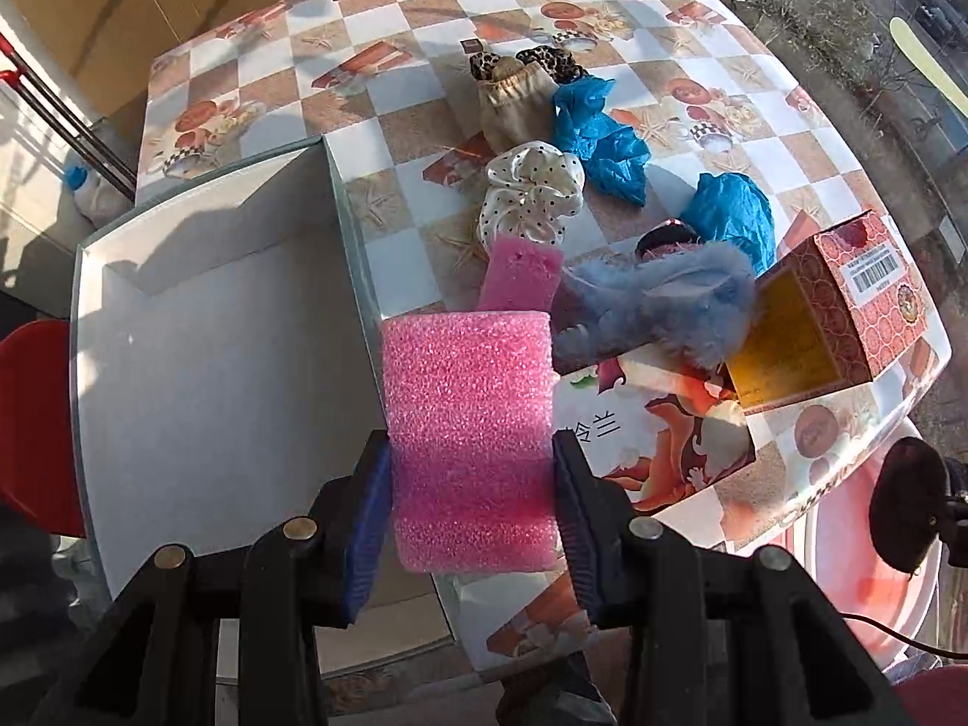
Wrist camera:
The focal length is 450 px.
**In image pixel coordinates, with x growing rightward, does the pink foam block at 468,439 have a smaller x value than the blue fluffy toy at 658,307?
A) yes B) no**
A) yes

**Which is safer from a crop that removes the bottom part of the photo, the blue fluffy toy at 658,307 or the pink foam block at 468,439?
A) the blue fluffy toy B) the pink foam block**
A) the blue fluffy toy

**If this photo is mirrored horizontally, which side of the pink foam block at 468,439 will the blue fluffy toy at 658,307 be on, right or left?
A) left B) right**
A) left

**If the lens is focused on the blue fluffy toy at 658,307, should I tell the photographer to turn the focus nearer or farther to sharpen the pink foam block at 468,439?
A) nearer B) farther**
A) nearer

